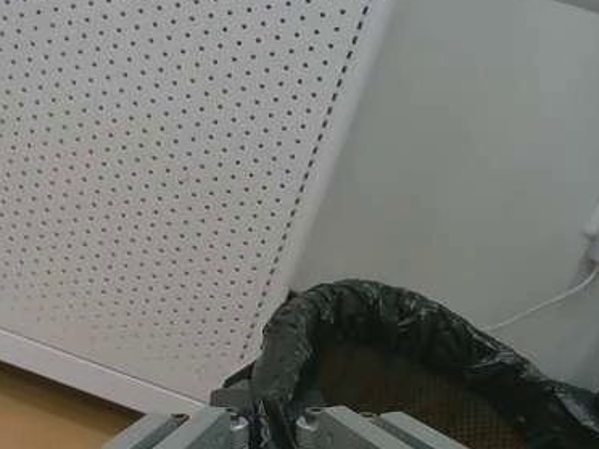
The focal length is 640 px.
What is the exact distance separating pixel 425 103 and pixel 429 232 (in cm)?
23.3

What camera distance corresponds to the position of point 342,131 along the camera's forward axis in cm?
65.4

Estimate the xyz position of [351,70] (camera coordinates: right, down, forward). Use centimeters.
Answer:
(4.9, -14.8, 62.8)

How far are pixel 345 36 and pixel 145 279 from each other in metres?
0.330

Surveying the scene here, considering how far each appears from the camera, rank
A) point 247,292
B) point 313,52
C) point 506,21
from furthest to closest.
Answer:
point 506,21 → point 247,292 → point 313,52

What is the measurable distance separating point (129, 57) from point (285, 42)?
15.7 cm

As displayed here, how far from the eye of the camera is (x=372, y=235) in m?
1.207

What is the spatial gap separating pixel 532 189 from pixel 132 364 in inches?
30.60

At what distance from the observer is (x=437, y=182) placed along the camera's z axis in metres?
1.172

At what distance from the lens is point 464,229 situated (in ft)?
3.905

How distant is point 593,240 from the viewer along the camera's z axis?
3.833 feet

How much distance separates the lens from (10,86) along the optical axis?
0.648 metres

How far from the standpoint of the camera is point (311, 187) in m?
0.662

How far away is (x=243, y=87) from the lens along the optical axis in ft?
2.077

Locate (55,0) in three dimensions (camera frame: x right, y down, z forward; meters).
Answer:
(-0.244, -0.224, 0.622)

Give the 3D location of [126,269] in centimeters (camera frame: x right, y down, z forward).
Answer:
(-19.4, 5.1, 69.3)

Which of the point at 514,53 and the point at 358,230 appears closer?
the point at 514,53

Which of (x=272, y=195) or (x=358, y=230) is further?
(x=358, y=230)

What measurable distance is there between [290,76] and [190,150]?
0.126m

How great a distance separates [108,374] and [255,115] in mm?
350

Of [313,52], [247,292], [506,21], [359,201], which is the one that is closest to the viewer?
[313,52]

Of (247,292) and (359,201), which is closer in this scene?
(247,292)

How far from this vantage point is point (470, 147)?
1.151 m
